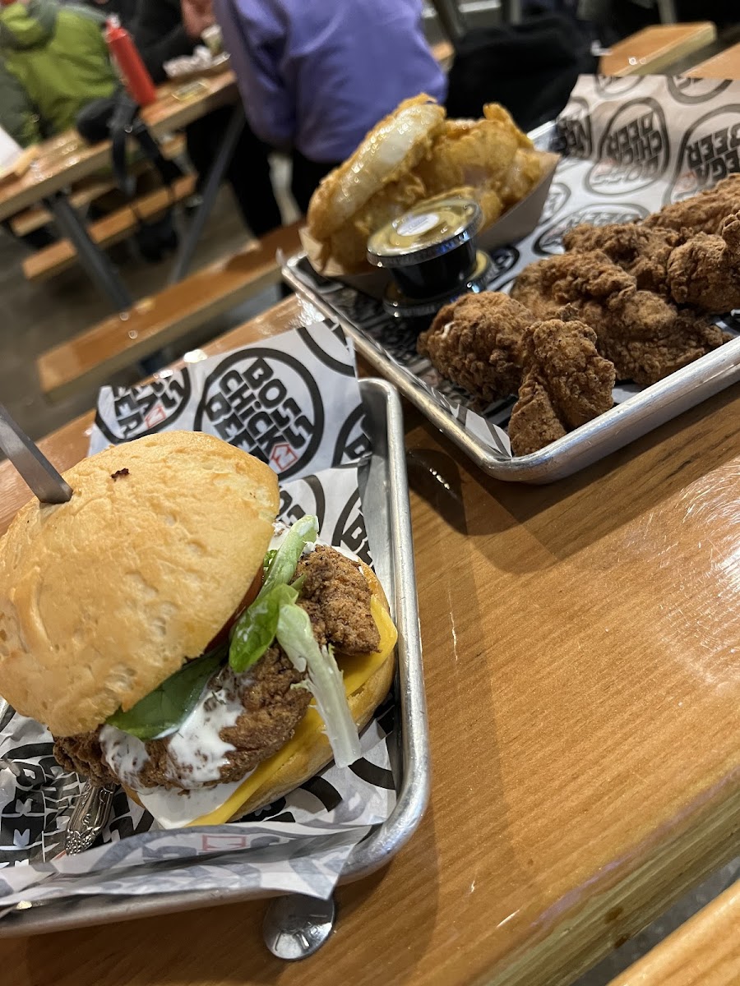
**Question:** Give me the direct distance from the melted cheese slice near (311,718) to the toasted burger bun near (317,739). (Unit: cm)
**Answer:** 0.8 cm.

